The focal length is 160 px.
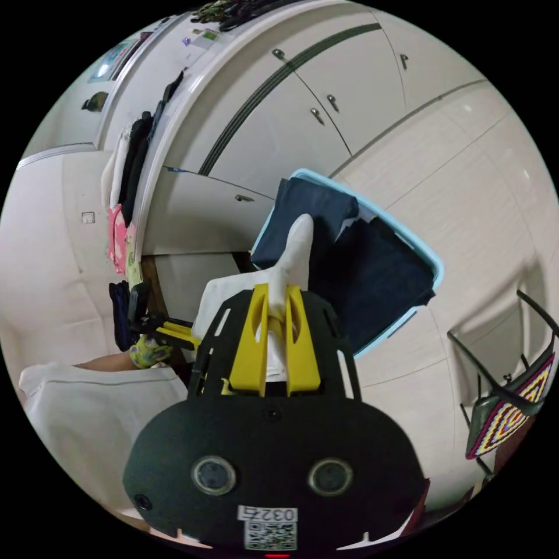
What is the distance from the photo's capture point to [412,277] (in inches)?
11.10

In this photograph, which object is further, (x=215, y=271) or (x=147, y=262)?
(x=215, y=271)

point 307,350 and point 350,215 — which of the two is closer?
point 307,350

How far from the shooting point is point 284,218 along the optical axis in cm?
41.4

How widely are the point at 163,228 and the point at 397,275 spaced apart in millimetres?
637

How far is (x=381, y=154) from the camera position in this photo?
18.01 inches

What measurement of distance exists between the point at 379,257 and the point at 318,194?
0.671ft

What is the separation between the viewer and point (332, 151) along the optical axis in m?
0.44

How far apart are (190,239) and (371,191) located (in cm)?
71.0

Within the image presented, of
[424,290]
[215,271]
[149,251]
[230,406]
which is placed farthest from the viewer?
[215,271]

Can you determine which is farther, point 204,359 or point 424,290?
point 424,290

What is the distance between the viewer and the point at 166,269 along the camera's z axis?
0.51 m

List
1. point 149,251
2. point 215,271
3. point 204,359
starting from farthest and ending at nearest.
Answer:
point 215,271 → point 149,251 → point 204,359

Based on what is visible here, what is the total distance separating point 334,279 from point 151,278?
0.56 m

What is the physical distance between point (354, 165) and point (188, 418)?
2.655ft

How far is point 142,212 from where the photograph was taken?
29.9 centimetres

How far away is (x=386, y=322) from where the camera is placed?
12.63 inches

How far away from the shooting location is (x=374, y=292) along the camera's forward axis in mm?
339

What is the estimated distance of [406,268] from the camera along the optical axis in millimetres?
291

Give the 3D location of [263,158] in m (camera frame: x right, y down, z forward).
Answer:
(-0.041, -0.346, 0.373)

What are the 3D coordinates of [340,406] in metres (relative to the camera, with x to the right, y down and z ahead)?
(0.021, 0.042, 0.045)

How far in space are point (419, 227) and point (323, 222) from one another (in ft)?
1.40

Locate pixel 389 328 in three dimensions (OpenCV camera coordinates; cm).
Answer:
(25.2, 9.9, 31.7)
